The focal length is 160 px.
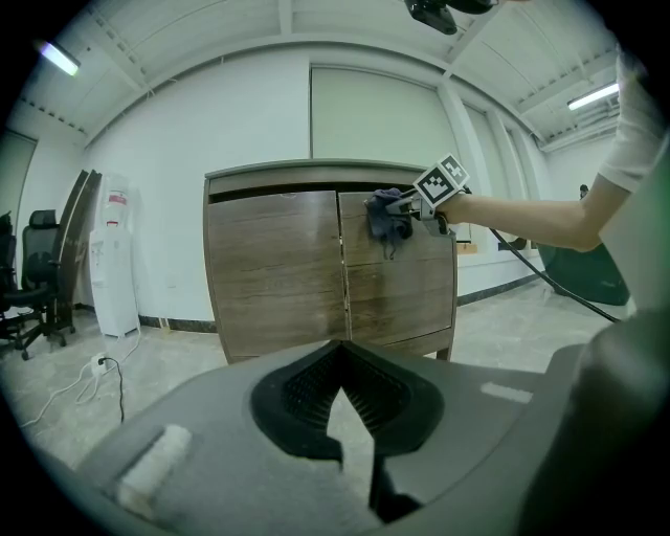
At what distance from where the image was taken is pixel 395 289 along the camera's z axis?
0.424 m

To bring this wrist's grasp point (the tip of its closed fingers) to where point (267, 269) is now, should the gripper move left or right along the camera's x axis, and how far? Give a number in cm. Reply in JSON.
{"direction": "left", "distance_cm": 18.4}

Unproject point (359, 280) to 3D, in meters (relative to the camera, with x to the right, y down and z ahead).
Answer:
(0.062, 0.040, 0.414)

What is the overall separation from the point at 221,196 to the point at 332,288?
0.400 m

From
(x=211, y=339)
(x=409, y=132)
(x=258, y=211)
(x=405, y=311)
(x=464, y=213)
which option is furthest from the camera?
(x=409, y=132)

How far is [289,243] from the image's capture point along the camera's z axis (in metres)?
0.388

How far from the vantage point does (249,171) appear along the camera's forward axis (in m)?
0.360

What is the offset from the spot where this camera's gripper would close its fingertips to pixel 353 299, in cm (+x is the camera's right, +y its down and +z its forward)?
(3.8, 4.0, 30.6)

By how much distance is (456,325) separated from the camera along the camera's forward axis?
0.795 meters

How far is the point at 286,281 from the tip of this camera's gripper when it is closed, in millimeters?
313

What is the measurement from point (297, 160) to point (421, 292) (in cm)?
50.7

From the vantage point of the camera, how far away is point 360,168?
397 mm

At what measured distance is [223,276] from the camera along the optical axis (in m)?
0.367

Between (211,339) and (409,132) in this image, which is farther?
(409,132)

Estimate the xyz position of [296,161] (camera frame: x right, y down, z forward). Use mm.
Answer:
(-103, -271, 364)

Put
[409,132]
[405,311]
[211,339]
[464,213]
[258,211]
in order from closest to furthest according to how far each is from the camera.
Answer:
1. [464,213]
2. [258,211]
3. [405,311]
4. [211,339]
5. [409,132]

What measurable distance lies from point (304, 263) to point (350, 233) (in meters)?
0.141

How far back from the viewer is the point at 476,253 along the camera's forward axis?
1.050 metres

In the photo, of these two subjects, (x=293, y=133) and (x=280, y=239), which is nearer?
(x=280, y=239)

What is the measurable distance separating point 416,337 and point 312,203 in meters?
0.500

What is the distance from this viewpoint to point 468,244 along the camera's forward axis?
1123mm

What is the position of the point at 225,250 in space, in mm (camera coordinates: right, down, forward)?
(-290, -38, 364)

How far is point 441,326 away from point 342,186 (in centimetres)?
53.2

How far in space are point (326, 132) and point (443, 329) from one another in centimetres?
152.1

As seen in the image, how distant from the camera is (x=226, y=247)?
36.4 centimetres

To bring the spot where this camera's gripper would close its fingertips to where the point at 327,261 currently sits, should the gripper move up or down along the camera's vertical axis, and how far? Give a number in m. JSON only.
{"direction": "up", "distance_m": 0.063}

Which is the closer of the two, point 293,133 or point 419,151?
point 293,133
